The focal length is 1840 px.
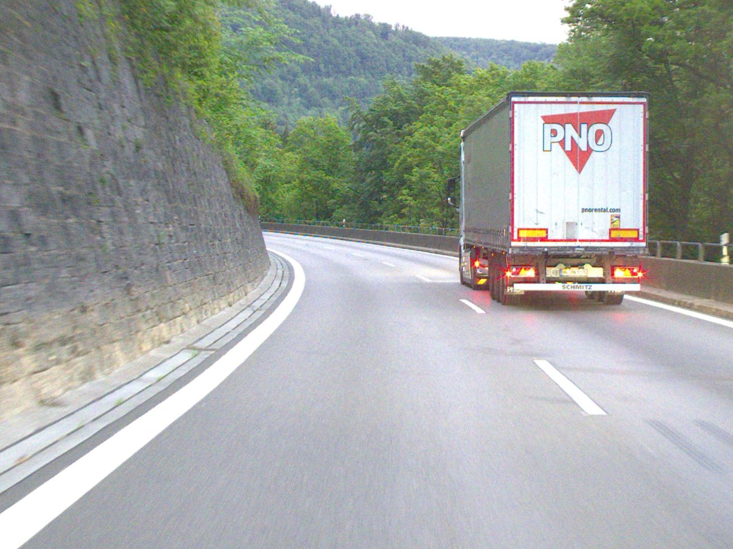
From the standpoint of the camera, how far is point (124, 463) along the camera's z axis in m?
11.8

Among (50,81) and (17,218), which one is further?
(50,81)

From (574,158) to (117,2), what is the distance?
34.1 feet

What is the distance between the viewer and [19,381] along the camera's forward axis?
14016 millimetres

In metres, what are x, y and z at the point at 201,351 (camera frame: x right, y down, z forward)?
(-1.99, 0.92, 22.21)

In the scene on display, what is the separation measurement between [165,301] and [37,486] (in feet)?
40.1

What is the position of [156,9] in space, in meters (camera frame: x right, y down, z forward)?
(-3.22, -4.03, 28.22)

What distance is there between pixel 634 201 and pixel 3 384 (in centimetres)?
2061

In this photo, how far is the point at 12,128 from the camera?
52.7 feet

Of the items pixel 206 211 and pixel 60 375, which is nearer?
pixel 60 375

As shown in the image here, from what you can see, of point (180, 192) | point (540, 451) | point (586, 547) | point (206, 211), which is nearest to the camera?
point (586, 547)

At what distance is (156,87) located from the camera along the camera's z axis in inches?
1086

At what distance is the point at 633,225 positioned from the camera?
32.6 m

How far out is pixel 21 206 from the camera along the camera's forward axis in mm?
15589

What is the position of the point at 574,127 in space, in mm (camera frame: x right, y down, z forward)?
(3688, -2592, 32529)

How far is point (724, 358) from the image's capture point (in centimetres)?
2158

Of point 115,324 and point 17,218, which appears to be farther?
point 115,324

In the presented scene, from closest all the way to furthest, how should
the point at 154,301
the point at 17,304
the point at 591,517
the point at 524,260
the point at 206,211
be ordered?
1. the point at 591,517
2. the point at 17,304
3. the point at 154,301
4. the point at 206,211
5. the point at 524,260

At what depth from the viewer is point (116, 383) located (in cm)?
1747

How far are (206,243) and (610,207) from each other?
7.53 meters

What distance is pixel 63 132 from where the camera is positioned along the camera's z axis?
1854 cm

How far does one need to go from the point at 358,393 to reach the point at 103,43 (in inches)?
302

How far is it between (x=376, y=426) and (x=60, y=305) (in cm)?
350
